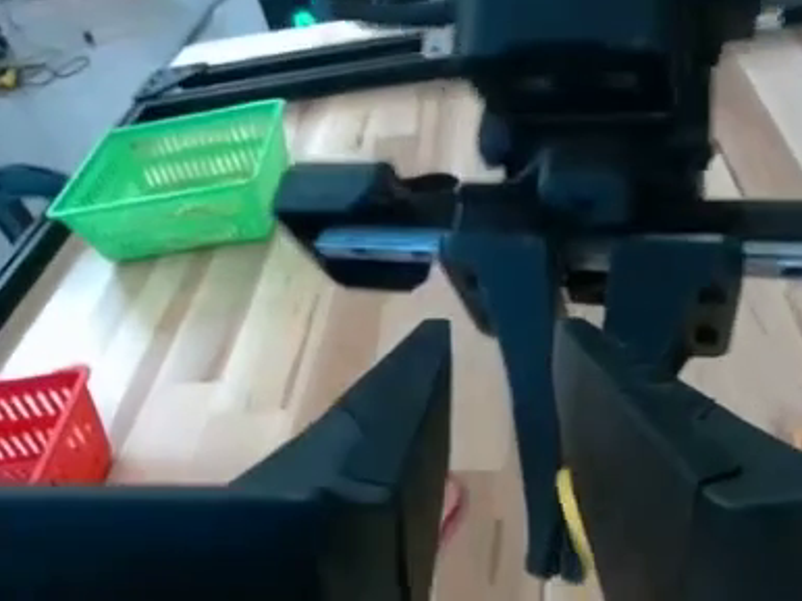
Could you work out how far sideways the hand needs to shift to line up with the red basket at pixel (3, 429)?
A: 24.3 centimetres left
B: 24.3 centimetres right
A
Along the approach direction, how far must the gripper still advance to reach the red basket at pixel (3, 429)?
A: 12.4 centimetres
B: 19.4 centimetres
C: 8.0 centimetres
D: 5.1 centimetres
B
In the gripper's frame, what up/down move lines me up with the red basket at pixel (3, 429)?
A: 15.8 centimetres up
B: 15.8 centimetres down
B
